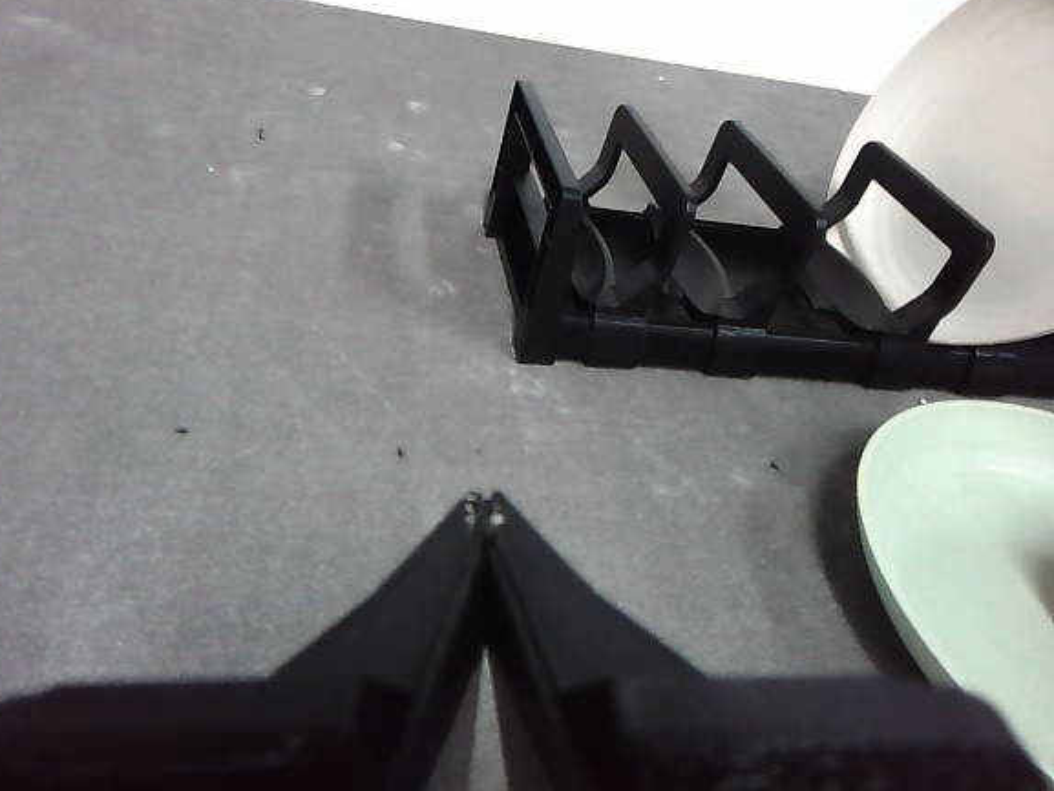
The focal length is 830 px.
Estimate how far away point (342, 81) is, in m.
0.55
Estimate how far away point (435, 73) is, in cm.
60.0
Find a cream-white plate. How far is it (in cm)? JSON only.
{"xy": [954, 472], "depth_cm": 32.3}
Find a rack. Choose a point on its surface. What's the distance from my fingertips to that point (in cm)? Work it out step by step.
Where the fingertips would meet: at (482, 521), depth ≈ 13.3 cm
Rack: at (665, 287), depth ≈ 38.3 cm
Forward = object depth − fingertip depth = 38.3 − 13.3 = 25.0 cm
Right of the fingertips ≈ 8.4 cm
Down from the fingertips ≈ -5.7 cm
Straight-line distance = √(forward² + right² + down²) = √(25.0² + 8.4² + (-5.7)²) = 27.0 cm
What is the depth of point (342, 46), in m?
0.61
